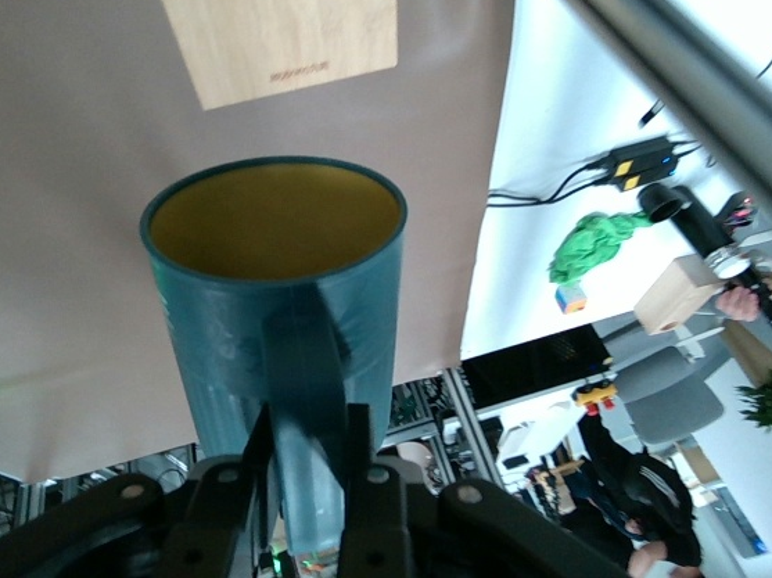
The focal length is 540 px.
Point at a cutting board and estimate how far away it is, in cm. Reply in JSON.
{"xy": [269, 20], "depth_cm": 55.9}
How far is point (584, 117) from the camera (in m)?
0.84
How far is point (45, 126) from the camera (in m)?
0.61
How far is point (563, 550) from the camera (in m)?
0.09
